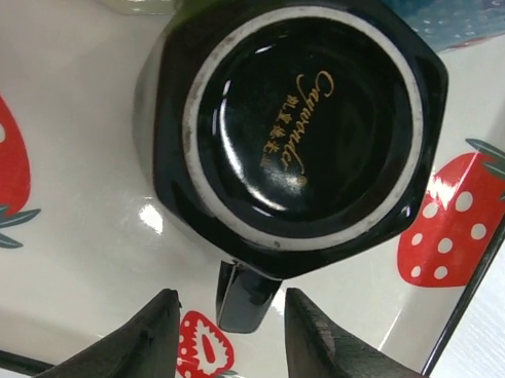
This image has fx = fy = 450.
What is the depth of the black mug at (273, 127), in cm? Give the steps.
Actual span ≈ 5.8 cm
Edge pixels: (162, 203), (414, 33)
Span in pixels = sqrt((414 - 162)^2 + (203 - 33)^2) = 304 px
Depth = focal length * actual span / span in pixels = 450 * 5.8 / 304 = 8.6 cm
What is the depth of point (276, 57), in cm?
8.3
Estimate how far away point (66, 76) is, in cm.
18.4
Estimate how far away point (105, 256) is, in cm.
20.7
